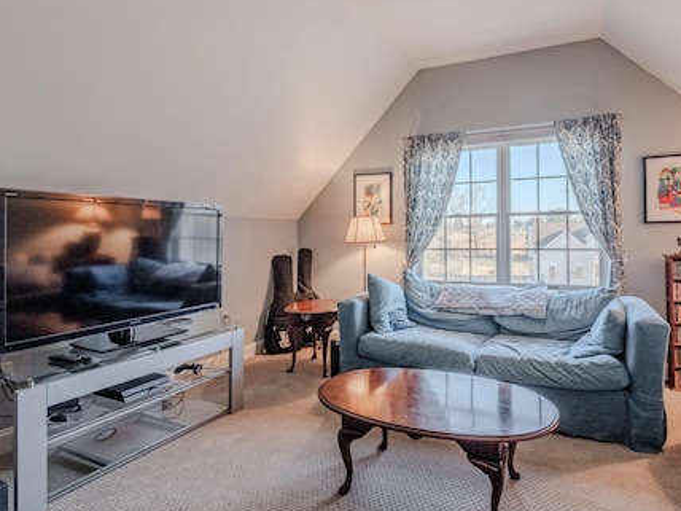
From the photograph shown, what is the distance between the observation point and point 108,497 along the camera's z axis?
7.24 feet

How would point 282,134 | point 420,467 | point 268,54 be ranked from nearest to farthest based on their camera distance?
1. point 420,467
2. point 268,54
3. point 282,134

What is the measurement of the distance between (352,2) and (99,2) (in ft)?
5.31

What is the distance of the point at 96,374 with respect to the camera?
2.38m

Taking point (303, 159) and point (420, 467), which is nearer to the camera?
point (420, 467)

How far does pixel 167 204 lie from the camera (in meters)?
2.88

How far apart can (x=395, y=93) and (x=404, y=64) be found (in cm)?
34

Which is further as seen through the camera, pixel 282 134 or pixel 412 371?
pixel 282 134

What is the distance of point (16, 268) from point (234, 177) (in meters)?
1.82

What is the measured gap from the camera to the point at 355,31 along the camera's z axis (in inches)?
127

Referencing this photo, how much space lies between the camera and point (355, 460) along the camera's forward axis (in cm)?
238

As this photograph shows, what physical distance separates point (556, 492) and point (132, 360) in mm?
2260

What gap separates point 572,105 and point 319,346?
11.2 feet

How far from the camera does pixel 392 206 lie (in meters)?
4.46

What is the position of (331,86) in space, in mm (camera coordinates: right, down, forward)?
(-58, -1415, 3590)

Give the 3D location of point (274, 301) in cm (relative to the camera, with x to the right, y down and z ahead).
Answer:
(-64, 46, 460)

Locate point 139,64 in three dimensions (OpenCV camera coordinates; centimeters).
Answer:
(-106, -103, 242)

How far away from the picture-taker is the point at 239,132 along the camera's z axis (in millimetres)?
3356

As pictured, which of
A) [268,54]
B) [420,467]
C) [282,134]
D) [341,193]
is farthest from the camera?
[341,193]

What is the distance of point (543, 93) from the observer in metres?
3.65

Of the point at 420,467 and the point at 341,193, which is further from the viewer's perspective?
the point at 341,193

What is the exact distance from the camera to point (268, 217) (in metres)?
4.64

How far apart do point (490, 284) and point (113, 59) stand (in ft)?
11.2
